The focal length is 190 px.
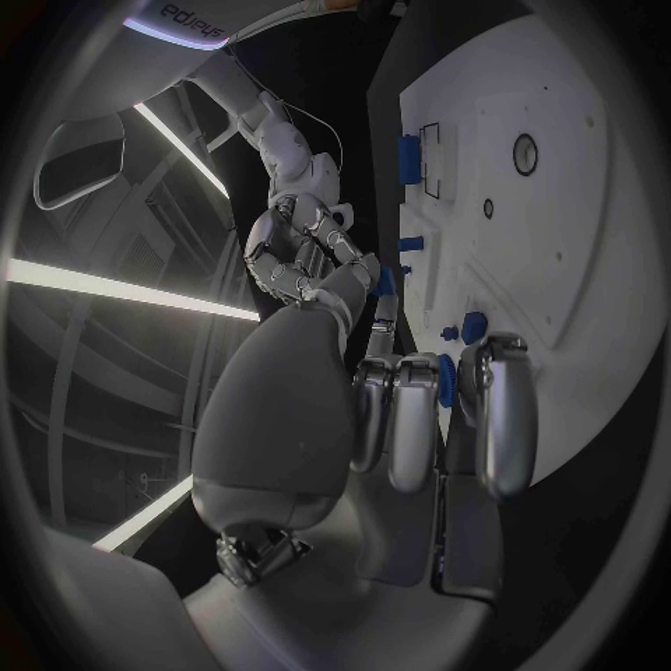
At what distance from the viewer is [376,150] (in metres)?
0.46

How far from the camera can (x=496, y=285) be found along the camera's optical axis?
121 millimetres

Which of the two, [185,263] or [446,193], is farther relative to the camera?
[185,263]

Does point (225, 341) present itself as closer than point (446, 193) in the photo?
No

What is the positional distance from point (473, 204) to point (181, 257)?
9.959ft

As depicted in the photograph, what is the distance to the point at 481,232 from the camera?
121 millimetres

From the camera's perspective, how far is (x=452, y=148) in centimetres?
13.1

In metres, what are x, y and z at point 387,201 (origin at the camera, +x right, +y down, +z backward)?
(0.138, -0.297, -0.466)

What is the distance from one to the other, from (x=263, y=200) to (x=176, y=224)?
175.9 centimetres

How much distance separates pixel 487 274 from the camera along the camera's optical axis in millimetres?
132

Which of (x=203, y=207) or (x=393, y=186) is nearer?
(x=393, y=186)

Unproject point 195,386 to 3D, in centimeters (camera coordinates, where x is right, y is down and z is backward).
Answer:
(-151.1, 43.0, -164.3)

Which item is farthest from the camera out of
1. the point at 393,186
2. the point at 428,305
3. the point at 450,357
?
the point at 393,186

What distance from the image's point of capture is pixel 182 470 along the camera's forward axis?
1.39m

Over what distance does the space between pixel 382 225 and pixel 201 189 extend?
3.09 m

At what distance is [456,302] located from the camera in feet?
0.60

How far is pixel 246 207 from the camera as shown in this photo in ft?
4.01

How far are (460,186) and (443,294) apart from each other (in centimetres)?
11.3

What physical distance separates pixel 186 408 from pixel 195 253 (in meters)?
1.79

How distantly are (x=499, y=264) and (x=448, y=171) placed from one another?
99 millimetres

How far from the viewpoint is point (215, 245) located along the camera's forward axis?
252.1 centimetres

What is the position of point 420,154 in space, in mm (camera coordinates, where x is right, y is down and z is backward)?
(113, -200, -201)

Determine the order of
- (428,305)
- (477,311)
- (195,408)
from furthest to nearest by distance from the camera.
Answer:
(195,408) → (428,305) → (477,311)
